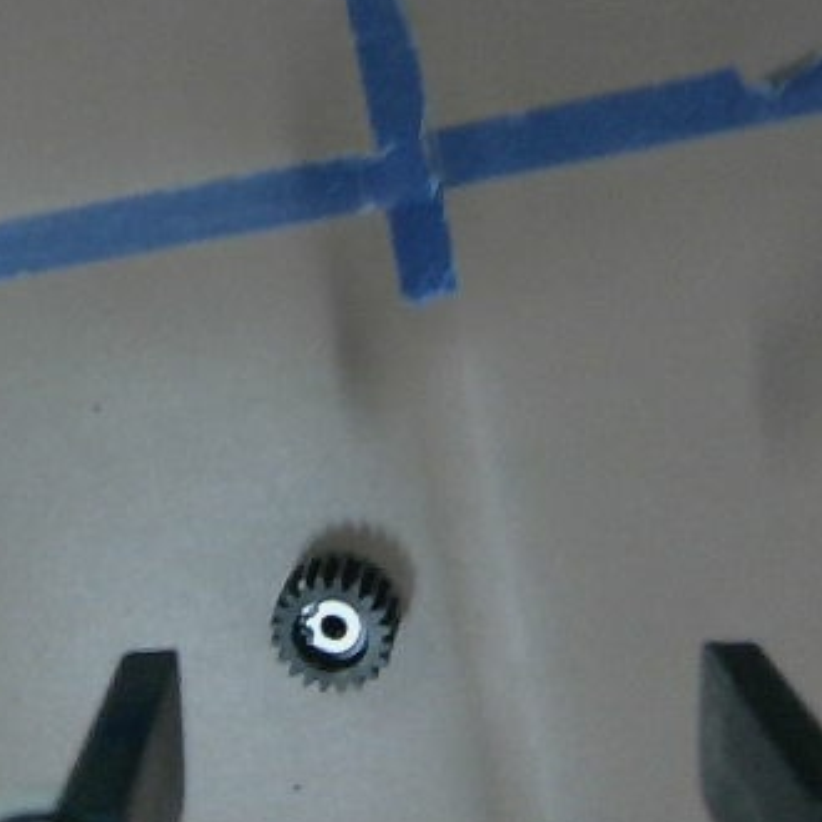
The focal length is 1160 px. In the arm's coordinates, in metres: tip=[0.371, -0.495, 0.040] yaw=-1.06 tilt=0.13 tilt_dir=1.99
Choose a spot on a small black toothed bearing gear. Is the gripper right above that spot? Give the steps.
Small black toothed bearing gear: at (337, 609)
Where the gripper would land: (452, 580)
Gap right in the image ≈ -0.020 m
Gap up in the image ≈ -0.004 m
Image right, in the arm's axes = (cos(yaw), sin(yaw)) = (cos(-1.06), sin(-1.06)) = (0.489, -0.872)
Image up, in the arm's axes = (-sin(yaw), cos(yaw)) = (0.872, 0.489)
Move = gap right × image right + gap up × image up = -0.020 × (0.489, -0.872) + (-0.004) × (0.872, 0.489) = (-0.013, 0.015) m
New position = tip + move = (0.371, -0.495) + (-0.013, 0.015) = (0.358, -0.480) m
Distance to move = √((-0.013)² + 0.015²) = 0.01985 m
Lined up (within 0.02 m)? 0.01985 < 0.02, so yes
